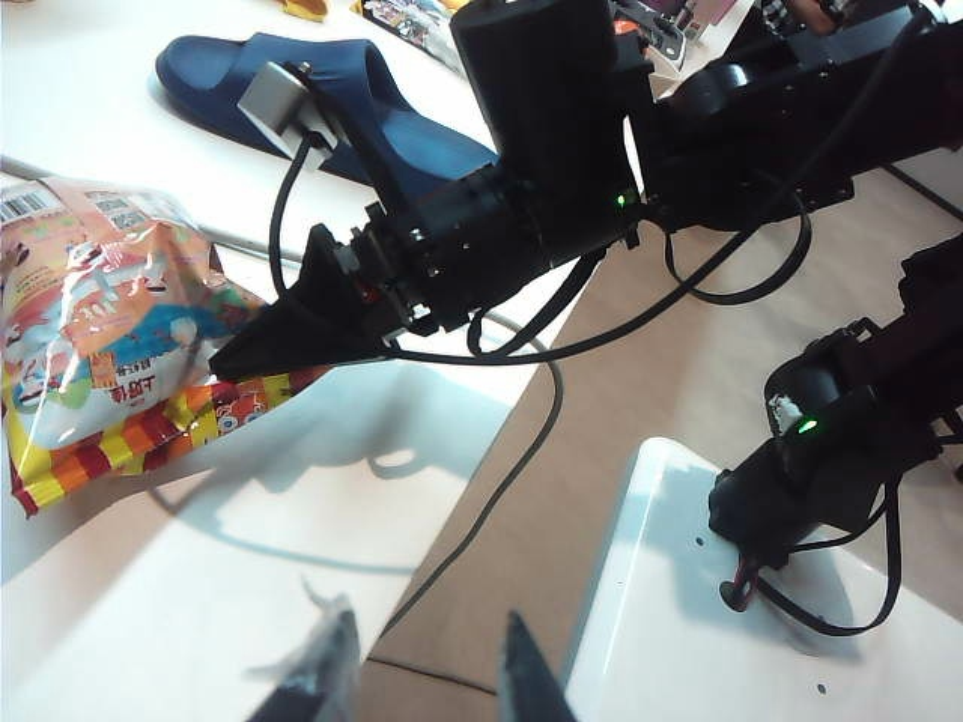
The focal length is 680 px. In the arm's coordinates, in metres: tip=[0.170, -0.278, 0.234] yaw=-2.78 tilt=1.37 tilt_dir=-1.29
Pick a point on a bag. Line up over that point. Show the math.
Bag: pixel (119, 340)
Going straight down, the gripper lands: below the picture
Error right in the picture: about -0.098 m
Error up in the picture: about 0.151 m
Picture right, in the arm's axes = (cos(yaw), sin(yaw)) = (cos(-2.78), sin(-2.78)) = (-0.935, -0.354)
Picture up, in the arm's axes = (-sin(yaw), cos(yaw)) = (0.354, -0.935)
Move = error right * picture right + error up * picture up = -0.098 * (-0.935, -0.354) + 0.151 * (0.354, -0.935) = (0.145, -0.106) m
Goal = tip + move = (0.170, -0.278) + (0.145, -0.106) = (0.315, -0.384) m
Distance to move = sqrt(0.145^2 + (-0.106)^2) = 0.180 m
Lined up already (within 0.02 m)? 0.180 >= 0.02, so no
